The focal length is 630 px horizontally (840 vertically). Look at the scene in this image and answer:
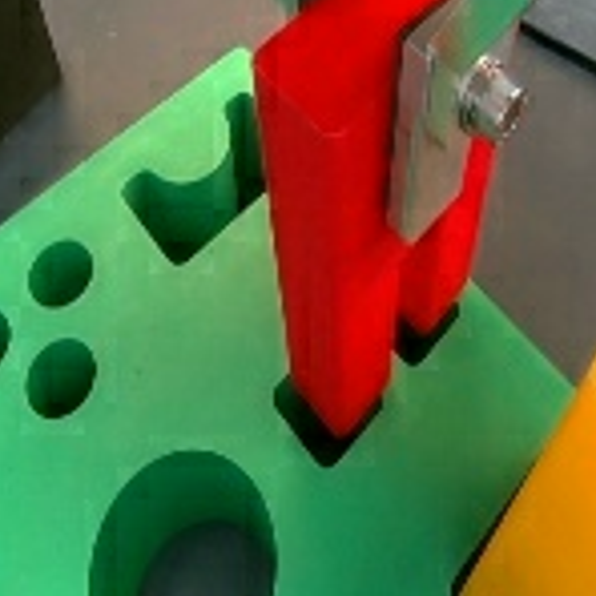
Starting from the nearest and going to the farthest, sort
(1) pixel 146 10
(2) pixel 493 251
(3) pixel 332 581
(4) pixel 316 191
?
(4) pixel 316 191
(3) pixel 332 581
(2) pixel 493 251
(1) pixel 146 10

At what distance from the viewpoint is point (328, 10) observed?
0.423ft

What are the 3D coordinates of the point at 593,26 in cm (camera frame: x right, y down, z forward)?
(16.0, -11.0, 32.9)

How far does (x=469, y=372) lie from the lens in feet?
0.671

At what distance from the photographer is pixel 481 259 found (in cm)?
28.3

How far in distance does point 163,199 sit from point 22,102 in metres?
0.125

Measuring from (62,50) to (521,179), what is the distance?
0.812 feet

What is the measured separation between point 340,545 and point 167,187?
0.122m

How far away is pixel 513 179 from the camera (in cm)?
30.3

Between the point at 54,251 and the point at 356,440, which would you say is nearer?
the point at 356,440

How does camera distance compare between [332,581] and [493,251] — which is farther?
[493,251]

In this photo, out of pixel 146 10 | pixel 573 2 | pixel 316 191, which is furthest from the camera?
pixel 146 10

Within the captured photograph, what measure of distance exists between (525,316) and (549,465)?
0.171 metres

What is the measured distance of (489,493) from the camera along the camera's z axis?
7.39 inches

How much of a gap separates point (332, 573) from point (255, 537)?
50mm

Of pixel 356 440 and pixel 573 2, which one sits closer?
pixel 356 440

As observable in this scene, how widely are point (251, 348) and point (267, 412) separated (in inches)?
0.73

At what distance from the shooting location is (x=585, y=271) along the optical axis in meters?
0.279

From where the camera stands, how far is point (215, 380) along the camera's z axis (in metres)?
0.205

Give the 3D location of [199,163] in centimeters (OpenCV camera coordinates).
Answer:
(-3.8, -3.9, 24.4)

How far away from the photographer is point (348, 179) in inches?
4.90

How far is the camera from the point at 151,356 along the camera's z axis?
0.686 feet

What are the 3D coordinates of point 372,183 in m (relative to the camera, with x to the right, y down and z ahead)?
(0.016, -0.018, 0.132)
